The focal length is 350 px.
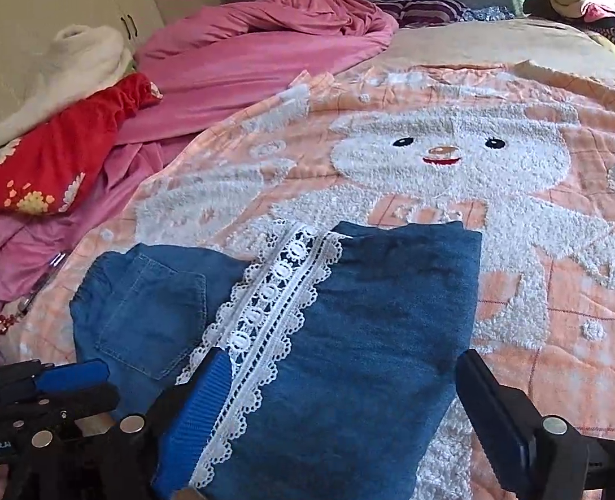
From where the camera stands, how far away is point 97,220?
57.0cm

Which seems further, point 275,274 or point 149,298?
point 149,298

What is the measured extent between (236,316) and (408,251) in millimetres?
123

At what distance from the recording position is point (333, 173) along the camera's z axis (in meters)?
0.396

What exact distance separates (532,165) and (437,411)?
0.285m

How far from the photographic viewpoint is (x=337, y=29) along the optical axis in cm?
90.8

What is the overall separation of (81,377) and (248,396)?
129 mm

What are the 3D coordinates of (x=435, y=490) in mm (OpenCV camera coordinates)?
(64, 125, 140)

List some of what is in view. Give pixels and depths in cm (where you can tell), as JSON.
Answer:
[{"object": "orange blanket", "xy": [601, 288], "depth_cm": 17.5}, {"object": "red garment", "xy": [47, 159]}]

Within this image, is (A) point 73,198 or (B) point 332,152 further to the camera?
(A) point 73,198

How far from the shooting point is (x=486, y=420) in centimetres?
7.8

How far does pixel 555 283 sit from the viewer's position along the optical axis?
7.54 inches

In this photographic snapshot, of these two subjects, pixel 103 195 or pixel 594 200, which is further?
pixel 103 195

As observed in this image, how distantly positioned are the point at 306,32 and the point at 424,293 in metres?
0.892

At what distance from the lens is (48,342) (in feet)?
1.175

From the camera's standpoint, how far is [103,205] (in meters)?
0.578

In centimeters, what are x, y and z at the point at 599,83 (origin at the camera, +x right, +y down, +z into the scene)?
(48.9, -30.0, 38.5)

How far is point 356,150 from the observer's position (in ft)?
1.372
